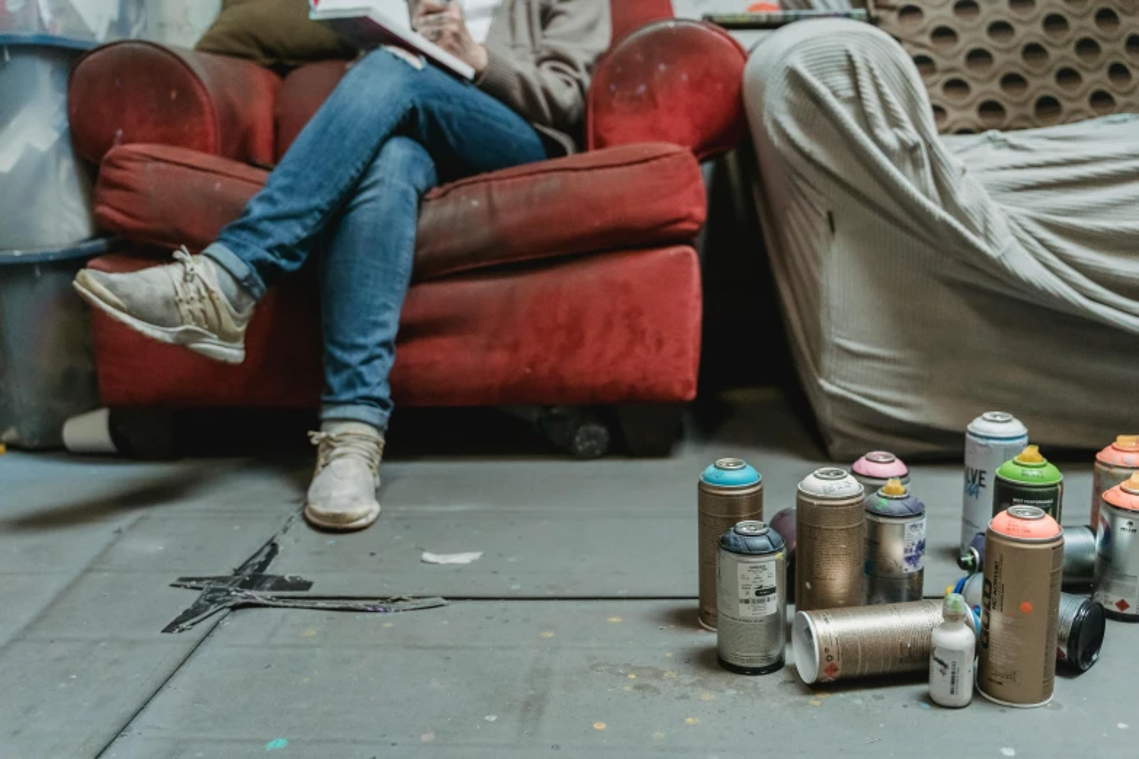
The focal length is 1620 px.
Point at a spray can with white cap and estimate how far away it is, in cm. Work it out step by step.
Pixel: (985, 464)
Opposite edges: (962, 551), (1002, 412)
Size in the image = √((1002 − 962)² + (551 − 412)²) = 145 px
Actual size ≈ 16.8 cm
Depth = focal length × actual size / size in the image = 1620 × 16.8 / 145 = 187.7 cm
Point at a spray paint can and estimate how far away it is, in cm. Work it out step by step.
Pixel: (1020, 607)
Opposite edges: (1016, 705), (1026, 506)
Size in the image = √((1026 − 1016)² + (705 − 506)²) = 199 px
Actual size ≈ 19.4 cm
Depth = focal length × actual size / size in the image = 1620 × 19.4 / 199 = 157.9 cm
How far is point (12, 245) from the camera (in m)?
2.440
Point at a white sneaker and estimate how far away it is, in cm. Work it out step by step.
Pixel: (172, 306)
Opposite edges: (76, 275), (245, 329)
Size in the image = √((245 − 76)² + (329 − 275)²) = 177 px
Actual size ≈ 22.8 cm
Depth = focal length × actual size / size in the image = 1620 × 22.8 / 177 = 208.7 cm
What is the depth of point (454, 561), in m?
1.995
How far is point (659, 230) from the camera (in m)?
2.320
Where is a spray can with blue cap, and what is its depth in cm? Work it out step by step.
Pixel: (719, 516)
Opposite edges: (700, 623), (738, 458)
Size in the image = √((738 − 700)² + (623 − 458)²) = 169 px
Actual size ≈ 17.9 cm
Depth = focal length × actual size / size in the image = 1620 × 17.9 / 169 = 171.6 cm
